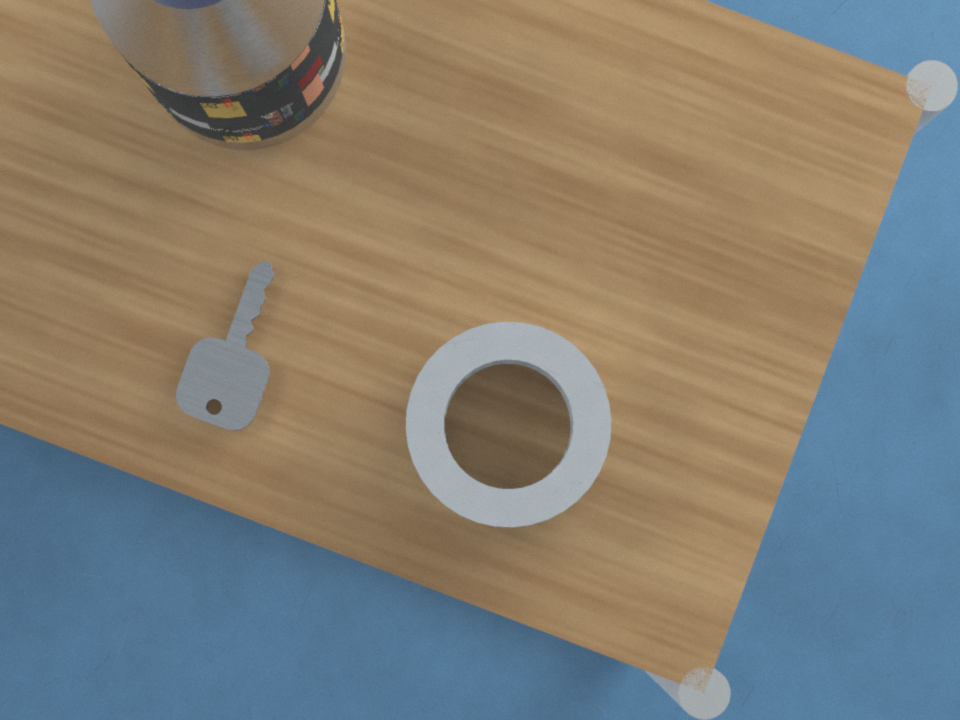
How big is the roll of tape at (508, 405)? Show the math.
Real size ≈ 5.0 cm
Edges: (508, 322), (508, 526)
Size in pixels = 526 − 322 = 204 px
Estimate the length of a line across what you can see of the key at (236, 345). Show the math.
Real size ≈ 4.3 cm
Edges: (208, 422), (267, 262)
Size in pixels = √((267 − 208)² + (422 − 262)²) = 171 px
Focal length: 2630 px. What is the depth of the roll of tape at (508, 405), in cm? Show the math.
Distance = focal length × real size / size in pixels = 2630 × 5.0 / 204 = 64.5 cm
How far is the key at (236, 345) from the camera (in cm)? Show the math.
Distance = focal length × real size / size in pixels = 2630 × 4.3 / 171 = 66.1 cm
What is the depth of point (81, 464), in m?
0.995
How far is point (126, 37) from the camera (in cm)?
56.2
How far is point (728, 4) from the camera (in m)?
1.005
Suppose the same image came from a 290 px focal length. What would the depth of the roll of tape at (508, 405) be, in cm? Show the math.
Distance = focal length × real size / size in pixels = 290 × 5.0 / 204 = 7.1 cm
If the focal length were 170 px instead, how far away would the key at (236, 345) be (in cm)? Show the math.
Distance = focal length × real size / size in pixels = 170 × 4.3 / 171 = 4.3 cm
